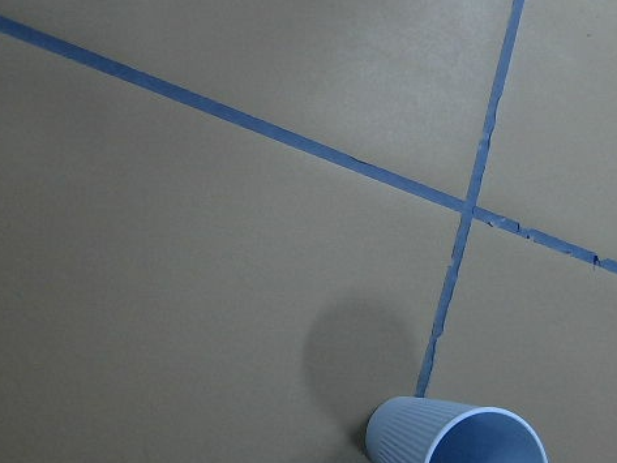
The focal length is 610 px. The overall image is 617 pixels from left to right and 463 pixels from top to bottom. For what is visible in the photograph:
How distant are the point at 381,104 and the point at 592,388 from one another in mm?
286

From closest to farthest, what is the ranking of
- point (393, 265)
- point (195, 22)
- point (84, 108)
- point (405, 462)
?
point (405, 462), point (84, 108), point (195, 22), point (393, 265)

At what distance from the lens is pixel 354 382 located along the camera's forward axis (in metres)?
0.430

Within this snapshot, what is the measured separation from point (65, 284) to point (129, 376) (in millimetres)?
69

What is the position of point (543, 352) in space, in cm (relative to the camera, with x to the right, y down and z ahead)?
(18.6, 9.6, 48.0)

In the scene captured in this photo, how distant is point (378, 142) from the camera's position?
1.467 ft

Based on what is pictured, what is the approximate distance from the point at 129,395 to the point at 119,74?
0.205m

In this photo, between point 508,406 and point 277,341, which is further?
point 508,406

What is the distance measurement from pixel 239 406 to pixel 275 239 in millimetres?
113

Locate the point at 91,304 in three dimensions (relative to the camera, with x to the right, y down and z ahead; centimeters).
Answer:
(-13.4, 4.5, 38.0)

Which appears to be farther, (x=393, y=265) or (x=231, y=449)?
(x=393, y=265)

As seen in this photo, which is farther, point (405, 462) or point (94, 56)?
point (94, 56)

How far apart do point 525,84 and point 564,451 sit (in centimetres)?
29.6

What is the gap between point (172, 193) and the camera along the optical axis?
0.399 m

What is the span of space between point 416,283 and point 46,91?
28.3 cm

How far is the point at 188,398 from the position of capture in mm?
394

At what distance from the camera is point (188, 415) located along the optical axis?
39.4 cm

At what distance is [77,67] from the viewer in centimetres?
38.5

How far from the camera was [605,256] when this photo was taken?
1.656ft

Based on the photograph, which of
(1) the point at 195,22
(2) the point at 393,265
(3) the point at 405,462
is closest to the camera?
(3) the point at 405,462

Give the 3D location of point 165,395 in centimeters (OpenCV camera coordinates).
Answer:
(-9.1, 10.5, 39.0)

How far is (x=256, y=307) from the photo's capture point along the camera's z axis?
0.411 metres

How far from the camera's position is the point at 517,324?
18.67 inches
